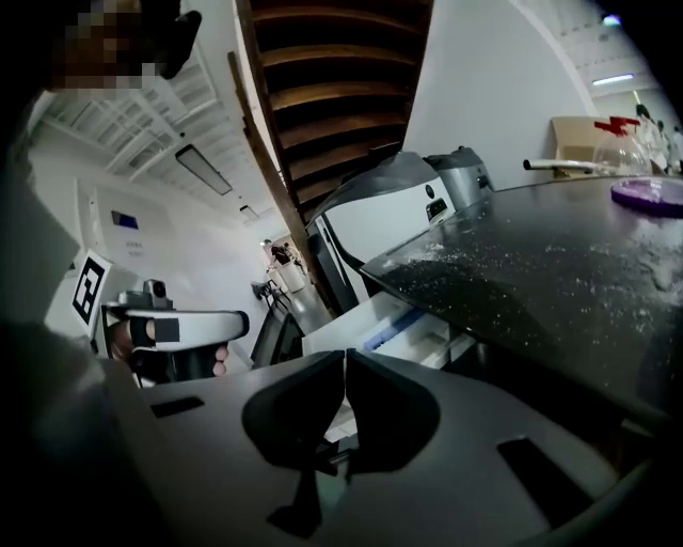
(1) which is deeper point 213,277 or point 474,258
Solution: point 213,277
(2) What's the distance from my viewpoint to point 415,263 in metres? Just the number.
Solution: 0.19
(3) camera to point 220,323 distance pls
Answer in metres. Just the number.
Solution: 0.11
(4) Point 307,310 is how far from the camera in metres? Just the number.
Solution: 2.71
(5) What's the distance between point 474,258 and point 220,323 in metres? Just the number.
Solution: 0.24
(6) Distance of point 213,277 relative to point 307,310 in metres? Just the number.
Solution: 1.56
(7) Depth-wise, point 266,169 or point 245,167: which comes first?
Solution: point 266,169
